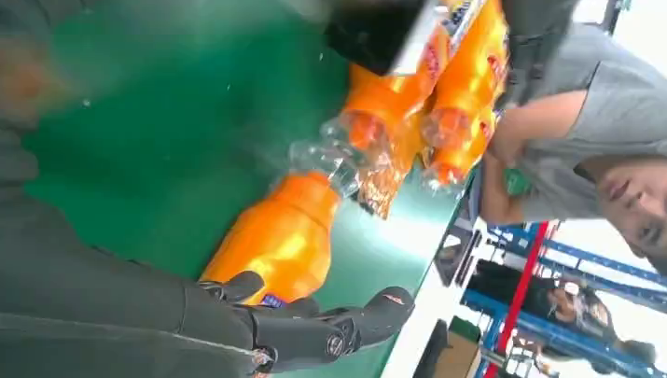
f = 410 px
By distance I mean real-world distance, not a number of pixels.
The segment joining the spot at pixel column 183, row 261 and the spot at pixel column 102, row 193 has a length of 81 mm.
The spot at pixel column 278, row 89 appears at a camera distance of 306 mm.
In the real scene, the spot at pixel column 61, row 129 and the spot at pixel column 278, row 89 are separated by 155 mm, point to point.
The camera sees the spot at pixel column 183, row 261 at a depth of 275 mm.
